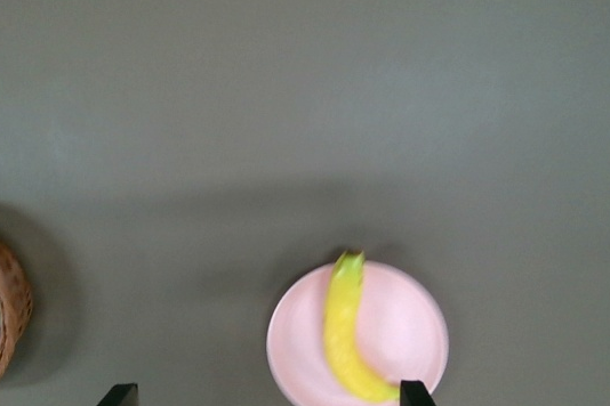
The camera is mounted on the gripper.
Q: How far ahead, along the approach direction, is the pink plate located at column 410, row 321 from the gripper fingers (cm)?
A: ~32.6 cm
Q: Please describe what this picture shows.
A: The picture shows a yellow banana resting on a pink plate on a grey surface, with part of a brown woven object at the left edge and the dark tips of a gripper at the bottom.
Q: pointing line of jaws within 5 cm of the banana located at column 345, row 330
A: Nope
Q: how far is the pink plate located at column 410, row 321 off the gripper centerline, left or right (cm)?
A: 14.0 cm to the right
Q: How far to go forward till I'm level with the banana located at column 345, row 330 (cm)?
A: ~31.1 cm
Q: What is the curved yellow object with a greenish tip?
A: A banana, possibly artificial.
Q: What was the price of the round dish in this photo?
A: The photo cannot tell that.
